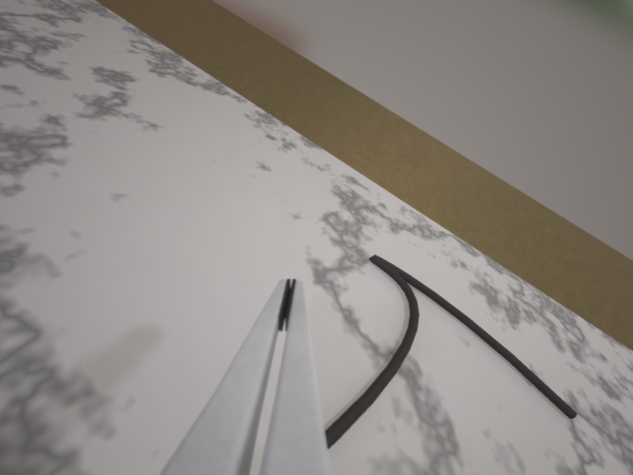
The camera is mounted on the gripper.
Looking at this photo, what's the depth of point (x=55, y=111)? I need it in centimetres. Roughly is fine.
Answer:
22 cm.
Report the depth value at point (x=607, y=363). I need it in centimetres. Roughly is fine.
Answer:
28 cm.
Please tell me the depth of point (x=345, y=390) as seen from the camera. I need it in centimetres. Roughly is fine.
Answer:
16 cm.
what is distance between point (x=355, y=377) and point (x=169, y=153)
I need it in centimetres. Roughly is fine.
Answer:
22 cm.
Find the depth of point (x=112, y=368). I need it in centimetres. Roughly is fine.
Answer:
13 cm.
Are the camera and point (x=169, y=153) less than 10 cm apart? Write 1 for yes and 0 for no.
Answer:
0
